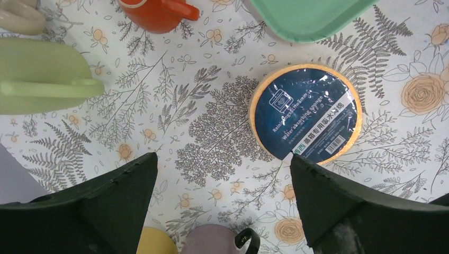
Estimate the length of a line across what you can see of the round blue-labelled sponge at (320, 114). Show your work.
Real size ≈ 10.6 cm
Endpoints: (249, 106), (362, 119)
Size in the image = sqrt((362 - 249)^2 + (119 - 106)^2) = 114 px
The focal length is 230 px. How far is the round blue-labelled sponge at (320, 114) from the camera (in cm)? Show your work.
Distance from the camera = focal length * real size / size in the image = 230 * 10.6 / 114 = 21.4 cm
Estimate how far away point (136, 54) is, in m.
0.269
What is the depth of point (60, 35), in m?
0.277
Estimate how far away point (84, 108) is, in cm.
29.7
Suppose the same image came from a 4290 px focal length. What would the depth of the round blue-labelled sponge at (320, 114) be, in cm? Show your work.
Distance from the camera = focal length * real size / size in the image = 4290 * 10.6 / 114 = 398.9 cm
